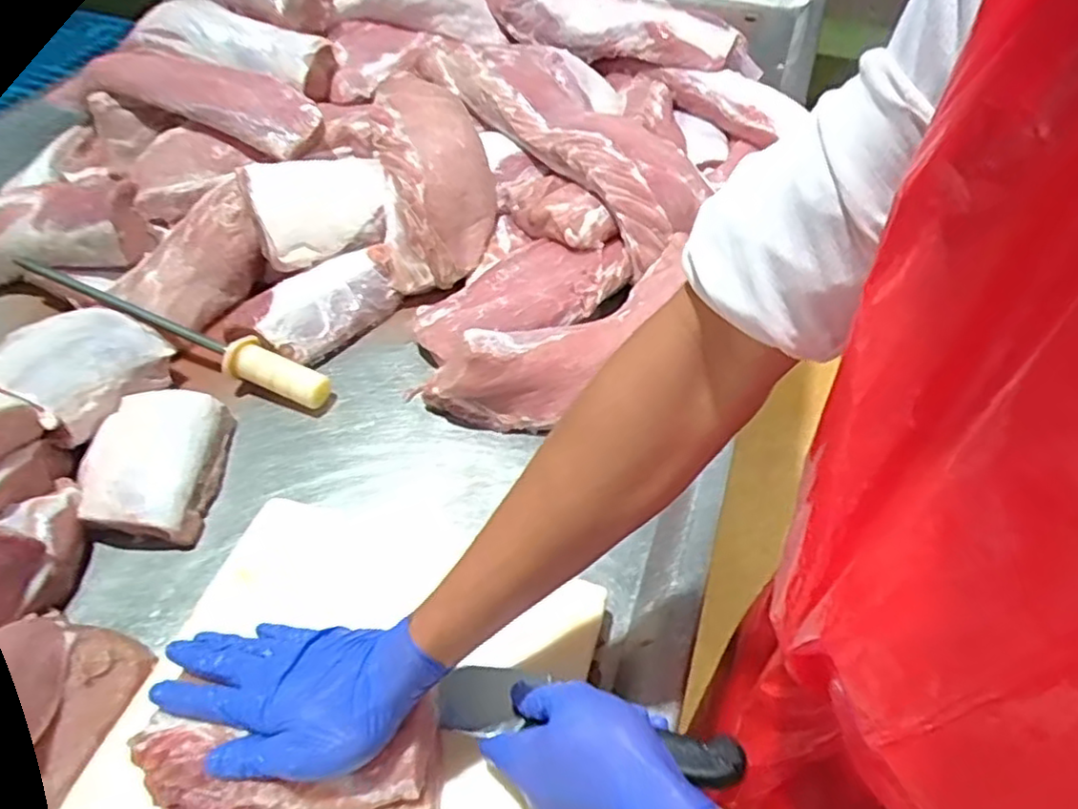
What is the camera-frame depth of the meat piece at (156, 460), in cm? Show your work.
Edges: (156, 391), (156, 550)
Real span across the view: about 14.6 cm
Span in pixels = 550 - 391 = 159 px
Focal length: about 690 px
Depth = focal length * real span / span in pixels = 690 * 14.6 / 159 = 63.4 cm
